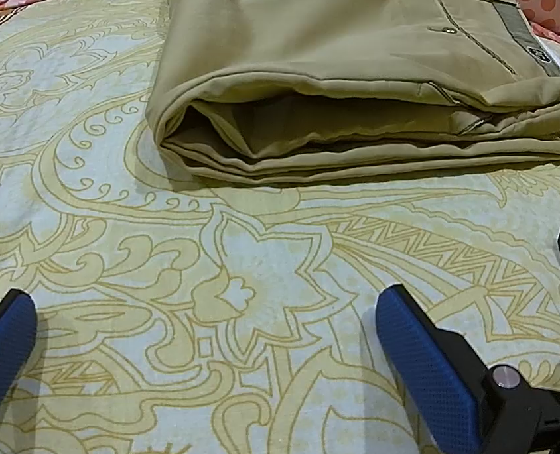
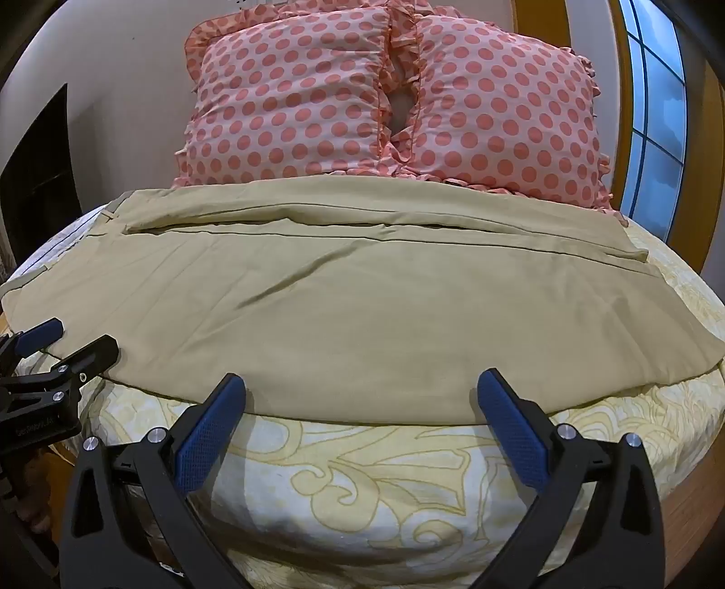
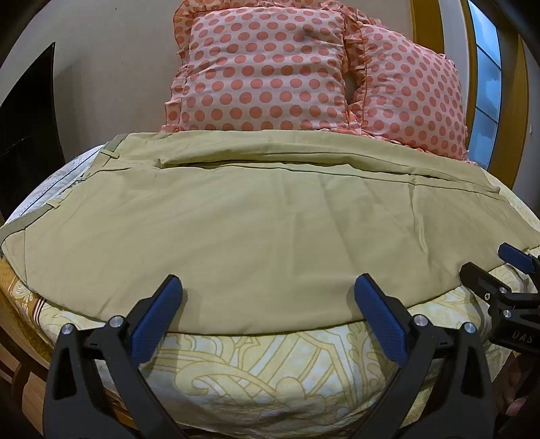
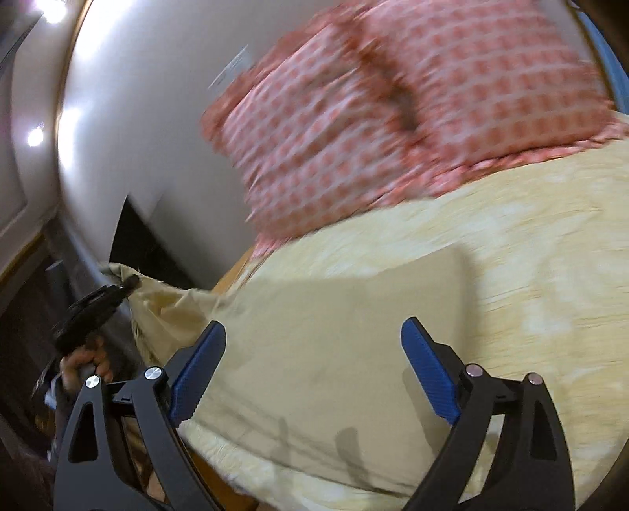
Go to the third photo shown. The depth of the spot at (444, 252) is 12.9 cm.
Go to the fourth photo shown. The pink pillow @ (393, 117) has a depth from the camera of 40.6 cm.
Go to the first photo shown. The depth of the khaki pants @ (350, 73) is 15.1 cm.
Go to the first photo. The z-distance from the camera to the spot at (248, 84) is 13.7 cm.
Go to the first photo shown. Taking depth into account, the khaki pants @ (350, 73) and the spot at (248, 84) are 4.3 cm apart.
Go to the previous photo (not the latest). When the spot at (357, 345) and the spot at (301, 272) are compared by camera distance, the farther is the spot at (301, 272).
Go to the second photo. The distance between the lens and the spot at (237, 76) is 38.4 cm.
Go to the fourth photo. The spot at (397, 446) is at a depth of 11.4 cm.
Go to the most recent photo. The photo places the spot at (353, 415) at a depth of 15.4 cm.
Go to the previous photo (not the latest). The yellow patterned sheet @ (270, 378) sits 7.4 cm from the camera.
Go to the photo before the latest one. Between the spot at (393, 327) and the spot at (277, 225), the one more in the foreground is the spot at (393, 327).
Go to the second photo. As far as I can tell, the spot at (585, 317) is 13.9 cm from the camera.
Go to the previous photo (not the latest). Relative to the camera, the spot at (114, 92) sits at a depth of 45.6 cm.
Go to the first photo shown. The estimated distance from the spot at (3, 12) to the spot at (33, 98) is 24.0 cm.
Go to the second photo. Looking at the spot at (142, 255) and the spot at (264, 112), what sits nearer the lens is the spot at (142, 255).
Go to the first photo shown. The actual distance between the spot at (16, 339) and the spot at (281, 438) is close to 7.3 cm.
